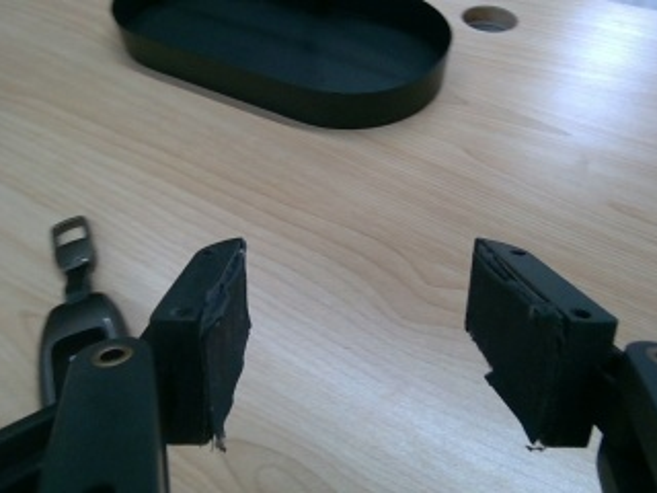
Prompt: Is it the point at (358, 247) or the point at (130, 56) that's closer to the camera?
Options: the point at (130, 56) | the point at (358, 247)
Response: the point at (358, 247)

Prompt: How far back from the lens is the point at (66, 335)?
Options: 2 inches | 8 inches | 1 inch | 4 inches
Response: 8 inches

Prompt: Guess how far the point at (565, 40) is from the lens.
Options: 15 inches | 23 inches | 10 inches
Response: 15 inches

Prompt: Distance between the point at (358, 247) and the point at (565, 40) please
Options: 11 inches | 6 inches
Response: 11 inches

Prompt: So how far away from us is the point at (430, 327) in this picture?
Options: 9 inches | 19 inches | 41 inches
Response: 9 inches

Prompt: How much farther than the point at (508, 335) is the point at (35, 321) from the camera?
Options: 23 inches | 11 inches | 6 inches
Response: 6 inches

